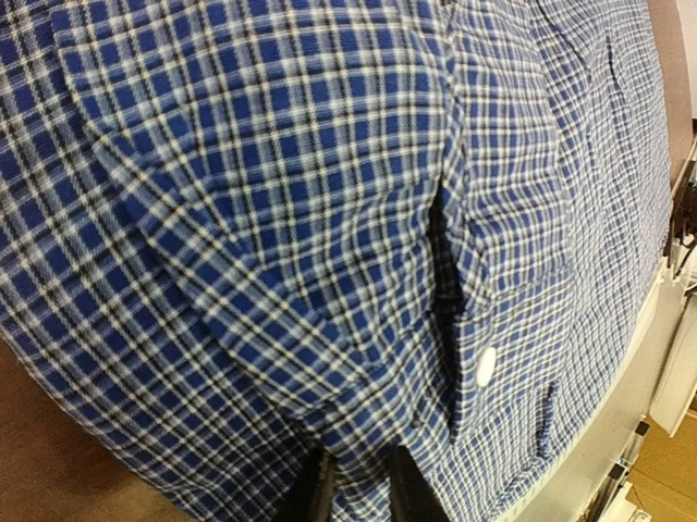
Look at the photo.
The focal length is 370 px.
Is there a white button in this image? Yes
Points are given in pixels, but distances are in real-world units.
Tell me how far it is between the spot at (355, 216) and the spot at (303, 327). Tell me briefly. Approximately 24 mm.
Where in the image do you see the cloth, and how far from the camera (in mm)? (273, 218), 66 mm
What's the distance between the spot at (289, 123) and the spot at (435, 131)? Tell me briefly. 31 mm or so.
